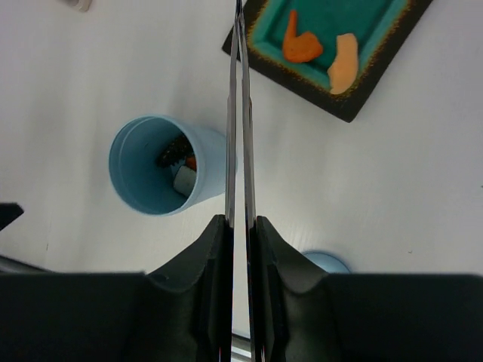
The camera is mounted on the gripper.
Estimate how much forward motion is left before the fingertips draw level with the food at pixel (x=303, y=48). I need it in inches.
11.5 in
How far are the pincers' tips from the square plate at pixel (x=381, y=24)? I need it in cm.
35.9 cm
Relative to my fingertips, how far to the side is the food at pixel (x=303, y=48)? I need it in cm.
7.7 cm to the right
